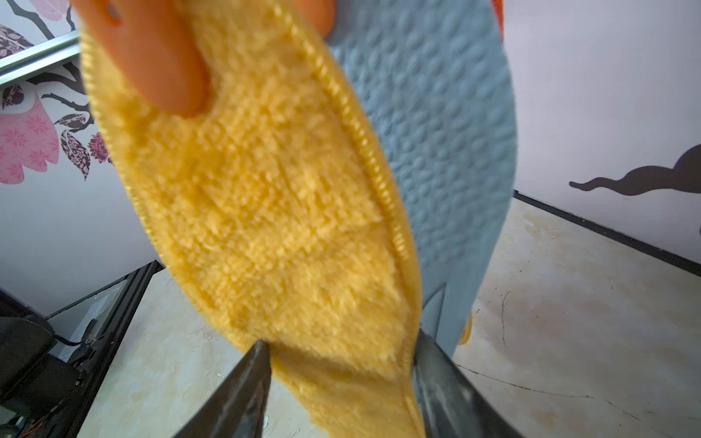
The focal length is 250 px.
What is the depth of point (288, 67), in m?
0.047
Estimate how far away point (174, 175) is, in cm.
6.0
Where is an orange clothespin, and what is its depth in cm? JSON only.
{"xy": [140, 29], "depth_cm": 4.5}
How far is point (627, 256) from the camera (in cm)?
26.9
